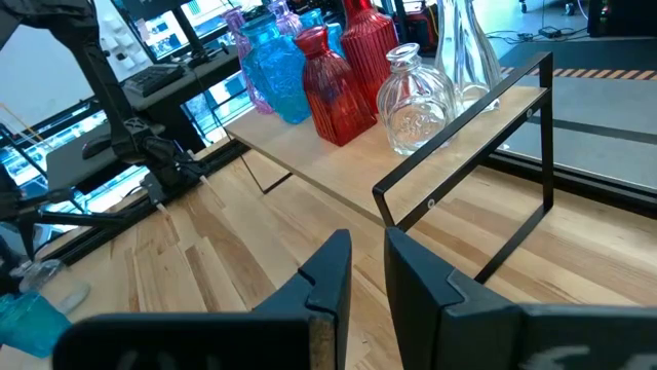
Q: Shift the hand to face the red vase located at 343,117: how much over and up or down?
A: 0.2 cm to the left, then 0.1 cm up
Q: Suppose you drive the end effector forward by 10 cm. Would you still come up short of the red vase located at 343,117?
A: Yes
